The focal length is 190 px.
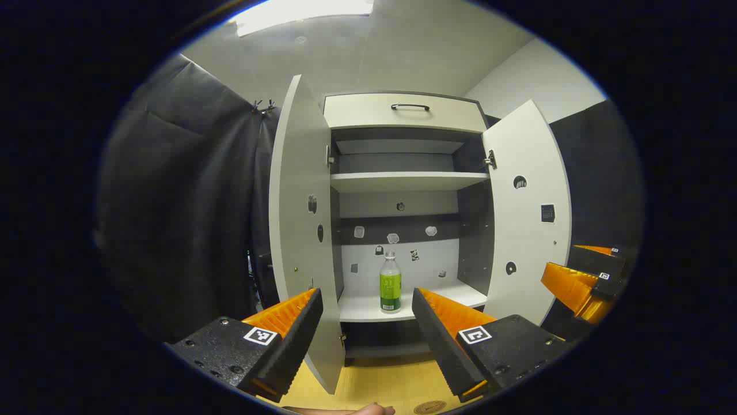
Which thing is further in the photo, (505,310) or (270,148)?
(270,148)

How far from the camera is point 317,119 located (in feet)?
1.09

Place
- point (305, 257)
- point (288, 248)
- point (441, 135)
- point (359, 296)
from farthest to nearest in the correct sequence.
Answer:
1. point (359, 296)
2. point (441, 135)
3. point (305, 257)
4. point (288, 248)

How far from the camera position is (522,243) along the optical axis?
1.014 feet

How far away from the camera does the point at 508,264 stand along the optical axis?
352 millimetres

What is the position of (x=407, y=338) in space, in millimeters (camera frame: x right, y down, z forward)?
(146, 531, 507)

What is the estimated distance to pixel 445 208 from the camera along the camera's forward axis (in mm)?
692

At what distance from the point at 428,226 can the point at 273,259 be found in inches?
24.10

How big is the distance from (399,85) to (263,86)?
148.4 cm

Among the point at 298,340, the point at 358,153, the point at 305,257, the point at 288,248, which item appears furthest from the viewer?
the point at 358,153

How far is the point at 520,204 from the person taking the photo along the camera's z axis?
323 millimetres

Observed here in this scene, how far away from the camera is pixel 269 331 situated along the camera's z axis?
0.07m

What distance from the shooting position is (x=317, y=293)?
0.463ft

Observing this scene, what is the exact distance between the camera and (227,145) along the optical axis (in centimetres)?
54.1

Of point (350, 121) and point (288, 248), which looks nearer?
point (288, 248)

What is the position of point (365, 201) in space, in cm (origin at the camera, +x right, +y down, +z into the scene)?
(-0.6, -3.9, 69.0)

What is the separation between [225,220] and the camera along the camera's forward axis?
546 millimetres

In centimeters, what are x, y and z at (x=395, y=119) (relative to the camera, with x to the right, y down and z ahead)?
(7.8, -28.5, 44.7)

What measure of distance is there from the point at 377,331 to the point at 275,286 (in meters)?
0.49

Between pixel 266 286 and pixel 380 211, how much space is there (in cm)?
64.7

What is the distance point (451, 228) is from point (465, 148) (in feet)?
1.19

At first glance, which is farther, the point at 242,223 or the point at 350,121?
the point at 242,223

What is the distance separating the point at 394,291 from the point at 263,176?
2.479 feet
